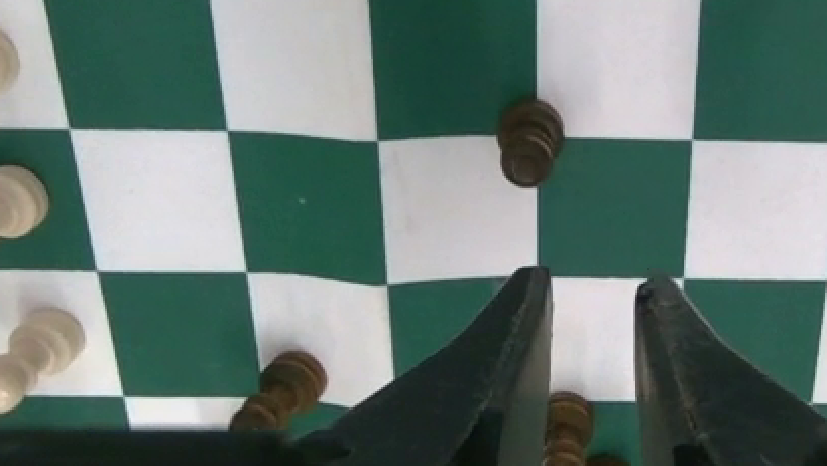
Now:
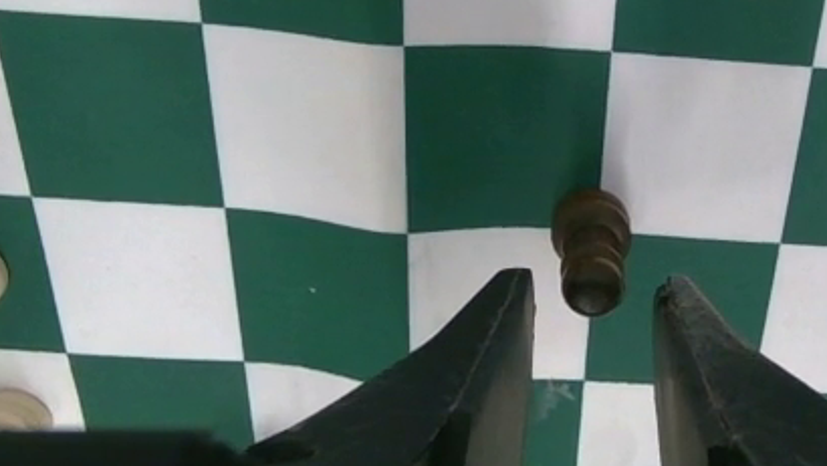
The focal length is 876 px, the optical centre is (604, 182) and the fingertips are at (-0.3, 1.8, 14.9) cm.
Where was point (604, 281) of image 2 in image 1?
[535, 157]
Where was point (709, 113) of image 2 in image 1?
[620, 27]
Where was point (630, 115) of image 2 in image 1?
[555, 32]
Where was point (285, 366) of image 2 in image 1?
[281, 274]
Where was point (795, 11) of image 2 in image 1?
out of view
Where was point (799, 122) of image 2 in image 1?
[696, 30]
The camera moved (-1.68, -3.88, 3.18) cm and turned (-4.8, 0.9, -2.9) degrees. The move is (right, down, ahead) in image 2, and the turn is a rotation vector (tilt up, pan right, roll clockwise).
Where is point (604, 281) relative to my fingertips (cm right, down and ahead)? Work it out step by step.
Match in image 1: (535, 157)
Lens distortion: small
Without the rotation = (535, 157) rotated by (4.8, -0.9, 2.9) degrees = (524, 79)
Shift in y = 79 − 281 = -202 px
Pixels from centre = 79 − 182 = -103 px
Depth = (focal length × move down − pixels from centre × move ahead) ÷ shift = (876 × (-3.88) − (-103) × 3.18) ÷ (-202) = (-3398.88 − (-327.54)) ÷ (-202) = -3071.34 ÷ (-202) = 15.2 cm
Right of the camera = (x − centre x) × depth ÷ focal length = (604 − 604) × 15.2 ÷ 876 = 0.0 cm
Down from the camera = (y − centre y) × depth ÷ focal length = (281 − 182) × 15.2 ÷ 876 = 1.7 cm
Offset = (right, down, depth) − fingertips = (0.0, 1.7, 15.2) − (-0.3, 1.8, 14.9) = (0.3, -0.1, 0.3) cm
Between the fingers? yes
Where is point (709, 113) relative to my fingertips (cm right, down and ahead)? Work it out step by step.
Match in image 1: (620, 27)
Lens distortion: small
Without the rotation = (620, 27) rotated by (4.8, -0.9, 2.9) degrees = (616, -49)
Shift in y = -49 − 113 = -162 px
Pixels from centre = -49 − 182 = -231 px
Depth = (focal length × move down − pixels from centre × move ahead) ÷ shift = (876 × (-3.88) − (-231) × 3.18) ÷ (-162) = (-3398.88 − (-734.58)) ÷ (-162) = -2664.3 ÷ (-162) = 16.4 cm
Right of the camera = (x − centre x) × depth ÷ focal length = (709 − 604) × 16.4 ÷ 876 = 2.0 cm
Down from the camera = (y − centre y) × depth ÷ focal length = (113 − 182) × 16.4 ÷ 876 = -1.3 cm
Offset = (right, down, depth) − fingertips = (2.0, -1.3, 16.4) − (-0.3, 1.8, 14.9) = (2.3, -3.1, 1.5) cm
Between the fingers? no
